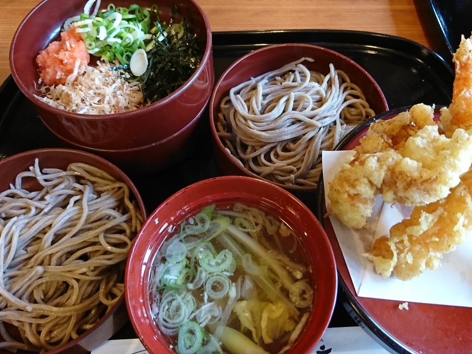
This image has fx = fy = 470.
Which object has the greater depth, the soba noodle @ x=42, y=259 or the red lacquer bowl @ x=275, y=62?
red lacquer bowl
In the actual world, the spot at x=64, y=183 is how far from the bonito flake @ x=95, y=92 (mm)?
64
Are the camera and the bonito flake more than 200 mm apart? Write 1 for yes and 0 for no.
1
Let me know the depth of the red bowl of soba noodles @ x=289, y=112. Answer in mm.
328
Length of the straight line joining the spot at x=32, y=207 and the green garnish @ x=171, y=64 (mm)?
129
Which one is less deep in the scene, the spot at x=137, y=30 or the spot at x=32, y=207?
spot at x=32, y=207
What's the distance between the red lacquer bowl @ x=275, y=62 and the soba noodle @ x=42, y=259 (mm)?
210
